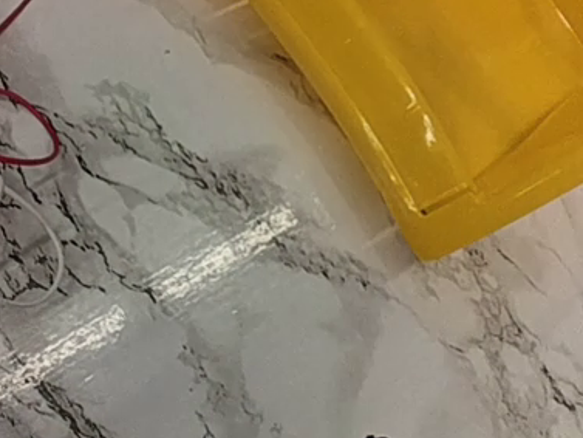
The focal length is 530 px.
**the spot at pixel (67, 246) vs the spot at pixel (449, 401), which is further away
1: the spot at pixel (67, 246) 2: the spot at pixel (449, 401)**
2: the spot at pixel (449, 401)

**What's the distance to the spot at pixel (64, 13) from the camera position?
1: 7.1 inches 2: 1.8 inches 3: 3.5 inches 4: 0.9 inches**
1: 7.1 inches

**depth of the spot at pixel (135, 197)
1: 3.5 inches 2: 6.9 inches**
2: 6.9 inches

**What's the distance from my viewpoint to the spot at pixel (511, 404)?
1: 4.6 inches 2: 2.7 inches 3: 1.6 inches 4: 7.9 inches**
4: 7.9 inches

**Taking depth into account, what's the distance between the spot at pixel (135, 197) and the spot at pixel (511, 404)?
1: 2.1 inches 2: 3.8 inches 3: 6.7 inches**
3: 6.7 inches

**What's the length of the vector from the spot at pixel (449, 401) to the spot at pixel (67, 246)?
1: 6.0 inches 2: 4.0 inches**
1: 6.0 inches

